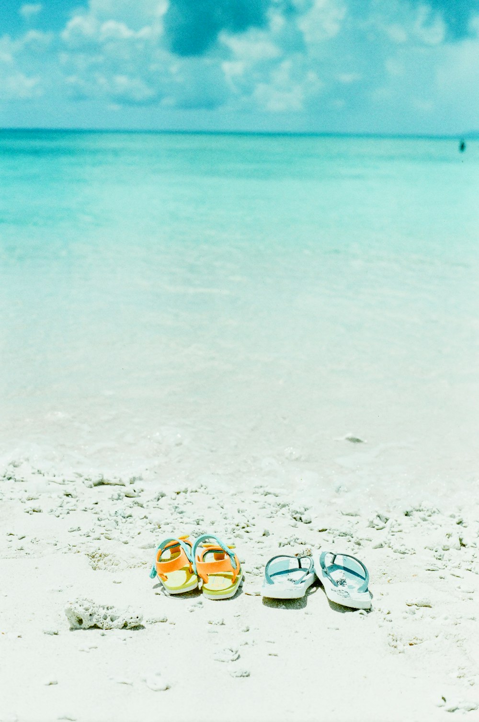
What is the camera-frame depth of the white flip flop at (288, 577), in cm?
346.3
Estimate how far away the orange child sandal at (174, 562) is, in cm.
346.9
